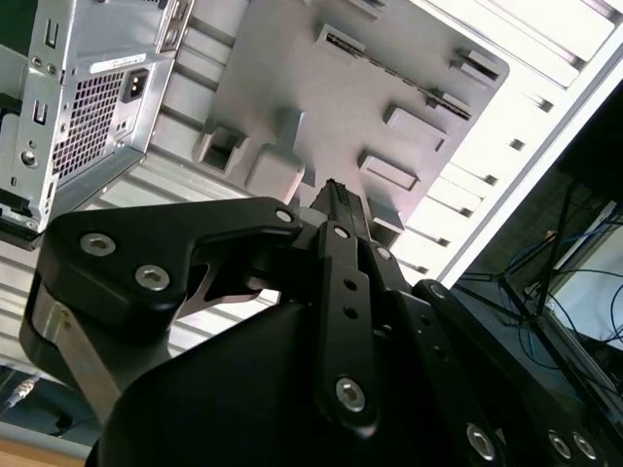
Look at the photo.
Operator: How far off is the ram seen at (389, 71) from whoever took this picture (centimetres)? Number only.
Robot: 32
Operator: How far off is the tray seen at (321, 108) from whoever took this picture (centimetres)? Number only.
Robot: 34
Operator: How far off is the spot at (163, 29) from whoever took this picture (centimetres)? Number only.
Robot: 26
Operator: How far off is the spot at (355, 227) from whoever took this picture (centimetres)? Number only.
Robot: 14
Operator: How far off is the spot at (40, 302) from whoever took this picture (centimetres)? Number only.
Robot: 8
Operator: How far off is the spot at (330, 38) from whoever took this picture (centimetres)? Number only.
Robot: 30
